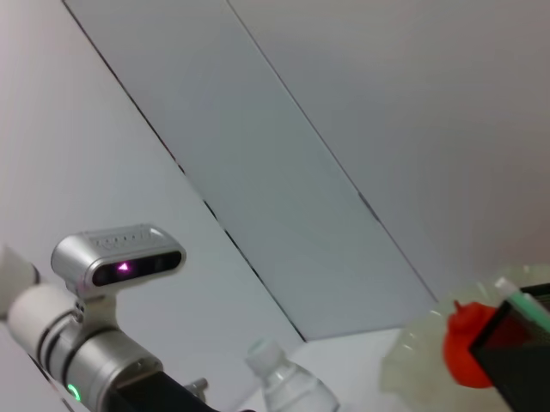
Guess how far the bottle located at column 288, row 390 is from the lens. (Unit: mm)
445 mm
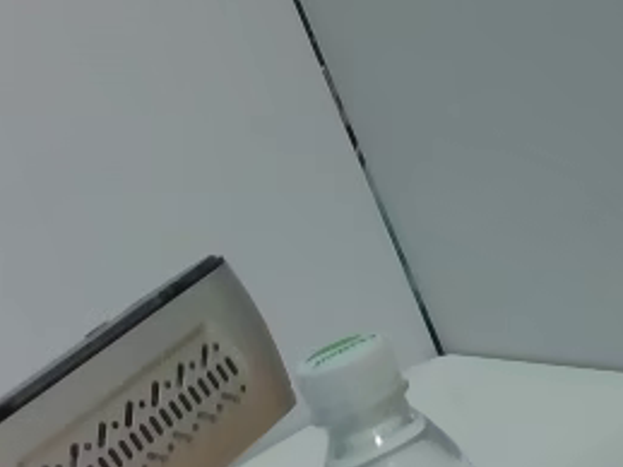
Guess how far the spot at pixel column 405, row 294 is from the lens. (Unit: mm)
1072 mm
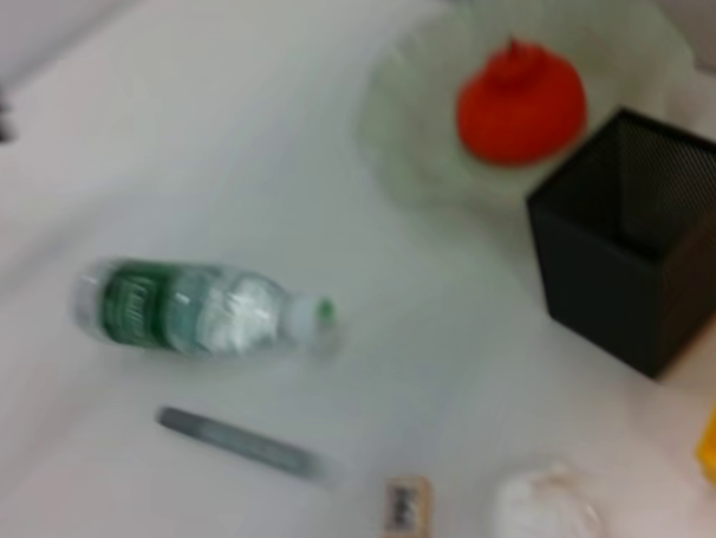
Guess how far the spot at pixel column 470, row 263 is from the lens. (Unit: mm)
449 mm
